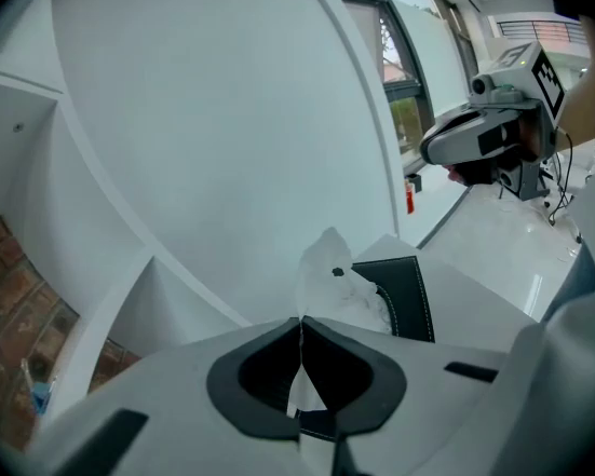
(1) What's the 3D distance the point at [164, 185] to the point at [197, 105]?
Solution: 9.6 in
(2) What's the camera depth reading for the point at [197, 105]?
Solution: 13.0 in
(3) Please report how much more distance separates the camera from the point at [379, 279] than from the box @ [404, 297].
Solution: 1.2 in
(4) Which is closest to the camera between the point at [276, 159] and the point at [289, 209]?
Solution: the point at [276, 159]
(5) Taking depth into account, what's the distance between the point at [161, 271] and the box @ [404, 297]?
Solution: 11.4 in
(6) Estimate the distance from the camera to the point at [164, 185].
Solution: 14.9 in
